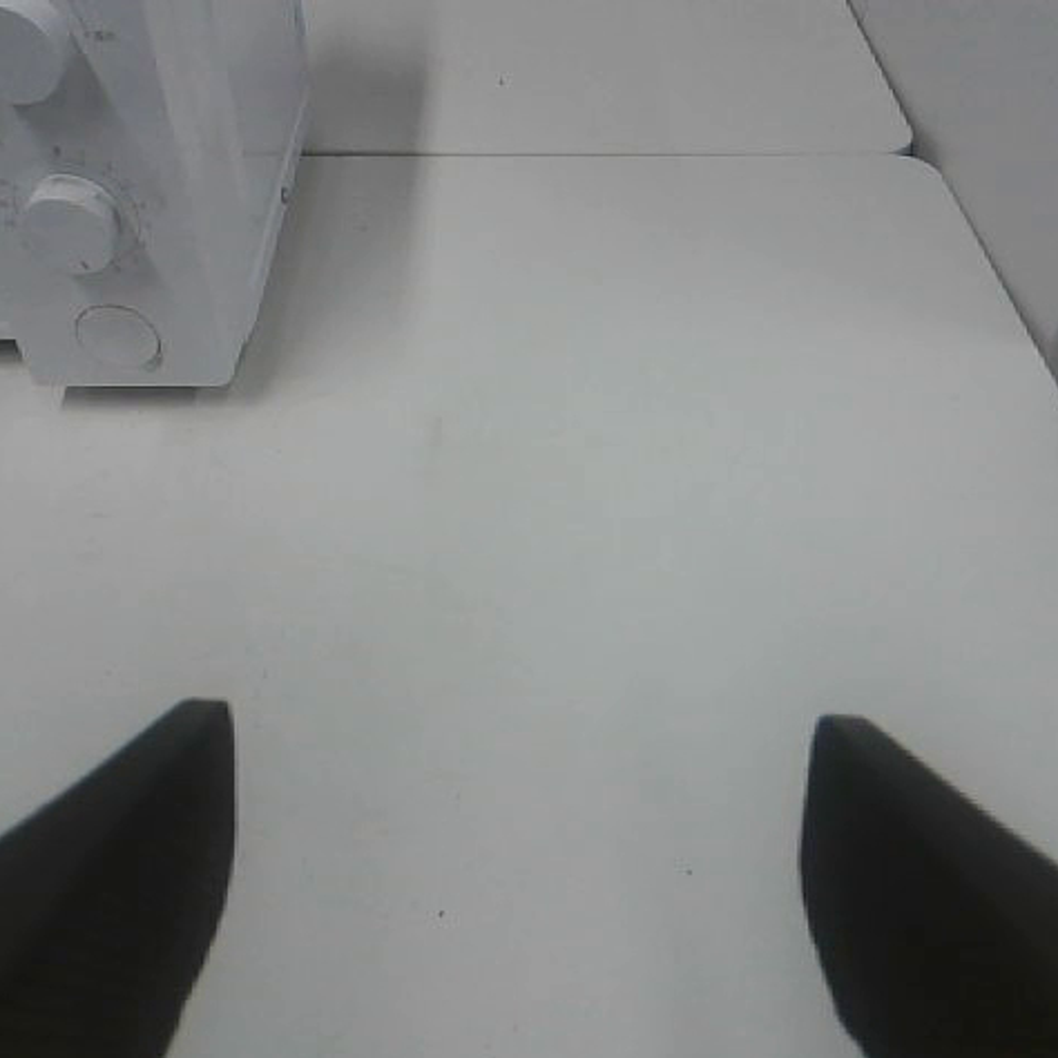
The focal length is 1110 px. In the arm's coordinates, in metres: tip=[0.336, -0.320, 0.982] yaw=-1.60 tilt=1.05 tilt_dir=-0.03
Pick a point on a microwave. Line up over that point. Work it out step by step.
Microwave: pixel (199, 204)
Spot straight below the gripper: below the picture
Gap right in the picture ≈ -0.132 m
Gap up in the picture ≈ 0.341 m
Picture right, in the arm's axes = (cos(yaw), sin(yaw)) = (cos(-1.60), sin(-1.60)) = (-0.029, -1.000)
Picture up, in the arm's axes = (-sin(yaw), cos(yaw)) = (1.000, -0.029)
Move = gap right × picture right + gap up × picture up = -0.132 × (-0.029, -1.000) + 0.341 × (1.000, -0.029) = (0.345, 0.122) m
New position = tip + move = (0.336, -0.320) + (0.345, 0.122) = (0.681, -0.198) m
Distance to move = √(0.345² + 0.122²) = 0.366 m
Lined up already (within 0.02 m)? 0.366 ≥ 0.02, so no
